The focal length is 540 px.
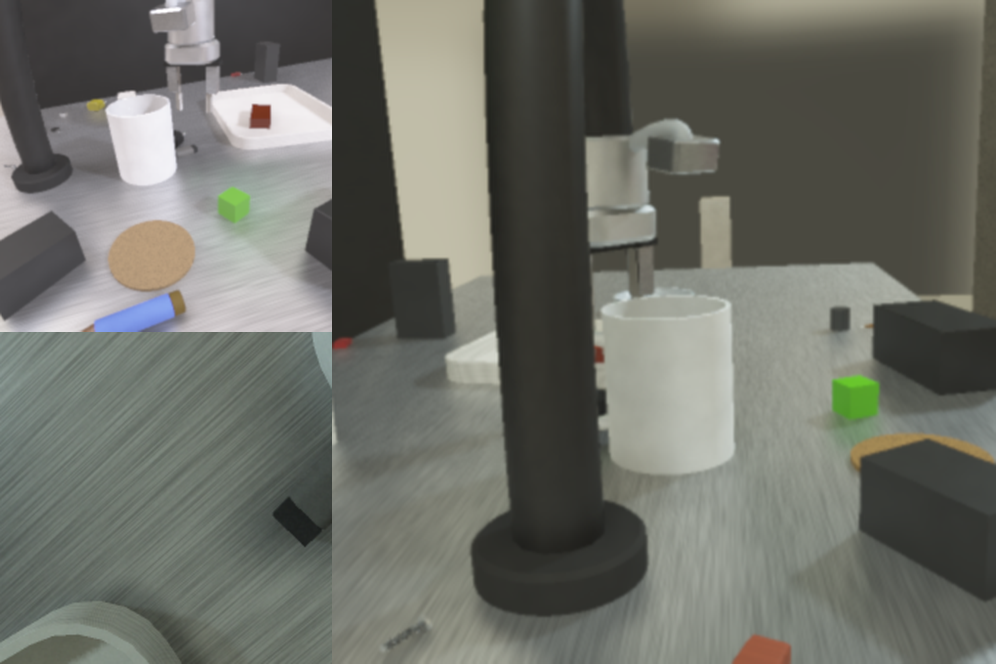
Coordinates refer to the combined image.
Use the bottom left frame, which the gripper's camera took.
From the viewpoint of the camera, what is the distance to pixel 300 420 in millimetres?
185

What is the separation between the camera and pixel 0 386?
20.7 cm

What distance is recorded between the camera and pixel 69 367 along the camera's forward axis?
0.200 metres

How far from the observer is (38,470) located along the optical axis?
21.0cm

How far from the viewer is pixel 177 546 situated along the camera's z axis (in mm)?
203

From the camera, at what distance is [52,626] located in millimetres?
195

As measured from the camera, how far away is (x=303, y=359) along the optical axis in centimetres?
18.1

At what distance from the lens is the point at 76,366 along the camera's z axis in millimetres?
200
